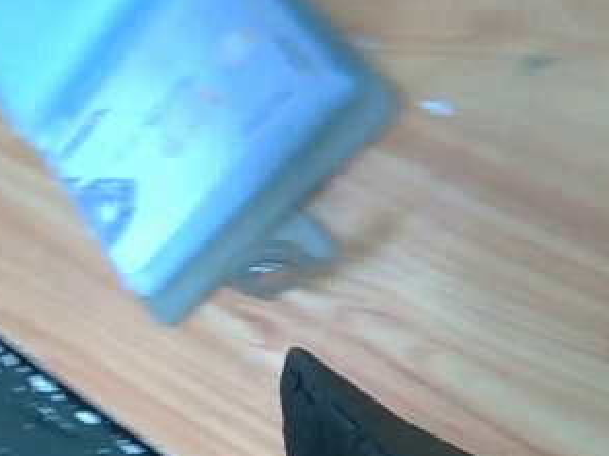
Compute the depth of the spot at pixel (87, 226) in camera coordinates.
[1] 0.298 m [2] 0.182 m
[1]
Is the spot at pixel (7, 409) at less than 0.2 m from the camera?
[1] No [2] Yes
[1]
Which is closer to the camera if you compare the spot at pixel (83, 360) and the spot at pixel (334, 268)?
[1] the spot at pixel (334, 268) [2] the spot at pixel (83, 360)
[1]
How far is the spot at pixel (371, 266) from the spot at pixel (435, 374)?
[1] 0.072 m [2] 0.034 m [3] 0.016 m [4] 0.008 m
[2]
